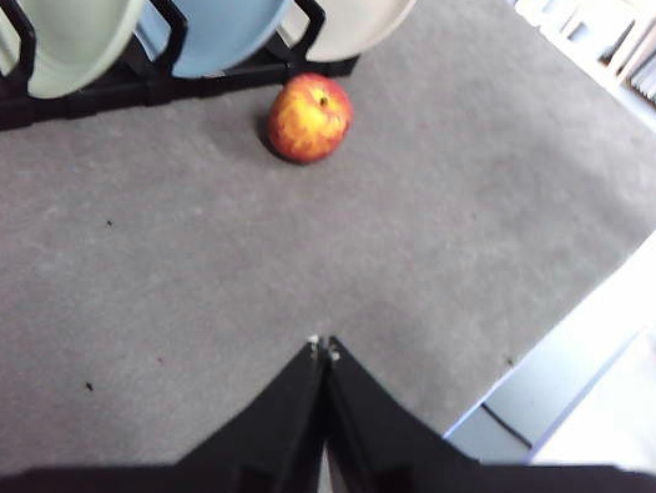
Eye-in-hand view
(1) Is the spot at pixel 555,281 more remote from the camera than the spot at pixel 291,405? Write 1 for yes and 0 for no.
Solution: 1
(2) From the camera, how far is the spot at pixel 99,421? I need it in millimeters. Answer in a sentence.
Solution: In this image, the depth of the spot at pixel 99,421 is roughly 319 mm.
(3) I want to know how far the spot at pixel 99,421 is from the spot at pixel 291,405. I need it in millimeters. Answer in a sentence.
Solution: The spot at pixel 291,405 lies at a distance from the spot at pixel 99,421 of about 263 mm.
